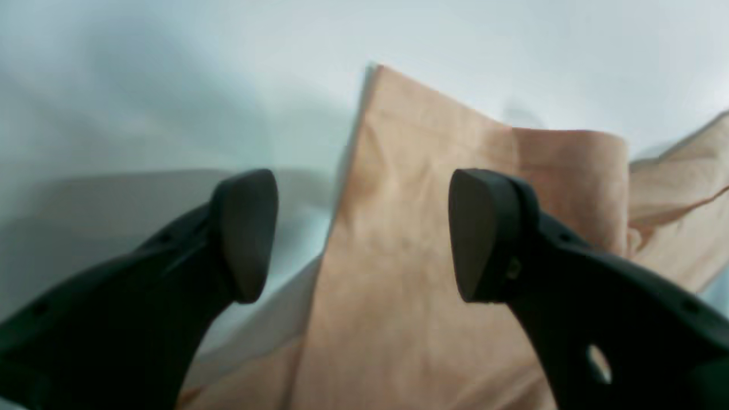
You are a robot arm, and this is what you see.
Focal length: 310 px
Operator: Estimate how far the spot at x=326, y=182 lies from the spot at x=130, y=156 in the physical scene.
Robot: 6.7cm.
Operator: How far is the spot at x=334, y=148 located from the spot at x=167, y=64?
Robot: 6.2cm.
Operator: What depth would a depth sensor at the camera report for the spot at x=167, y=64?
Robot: 10.4cm.
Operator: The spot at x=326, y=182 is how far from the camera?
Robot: 12.8cm.
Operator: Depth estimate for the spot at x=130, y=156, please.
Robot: 10.5cm.
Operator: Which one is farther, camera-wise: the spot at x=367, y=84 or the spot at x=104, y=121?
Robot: The spot at x=367, y=84.
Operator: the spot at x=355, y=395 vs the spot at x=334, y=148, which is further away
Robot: The spot at x=355, y=395.
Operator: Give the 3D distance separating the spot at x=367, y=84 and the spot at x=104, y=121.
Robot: 9.1cm.
